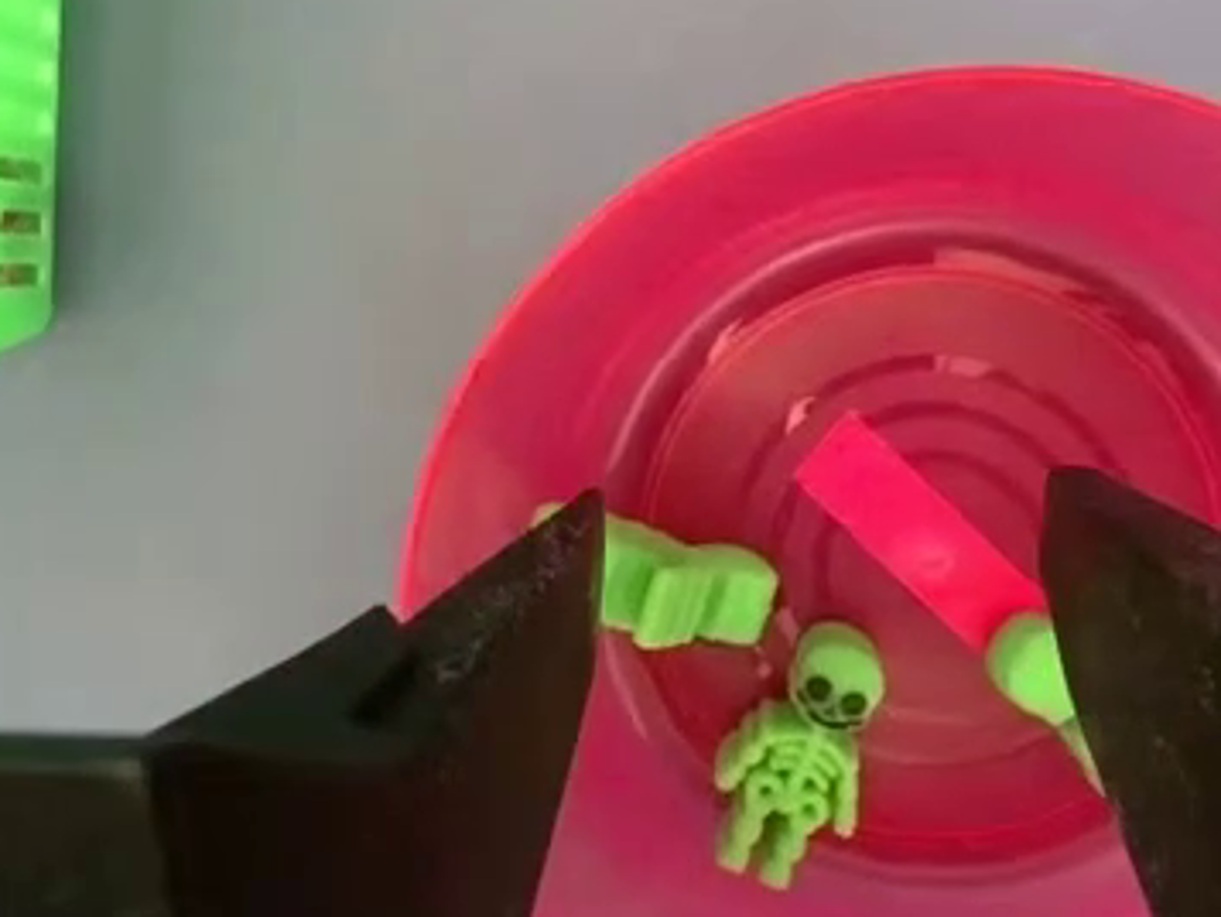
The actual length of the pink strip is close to 34 mm.
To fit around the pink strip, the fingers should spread 12 mm.
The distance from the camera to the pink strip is 149 mm.
